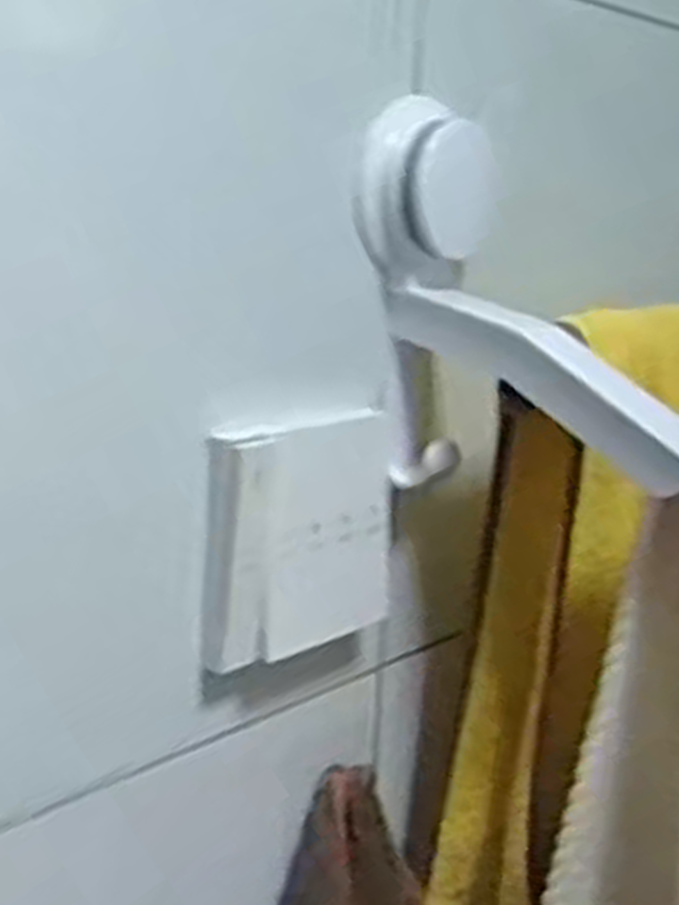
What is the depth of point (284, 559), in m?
0.48
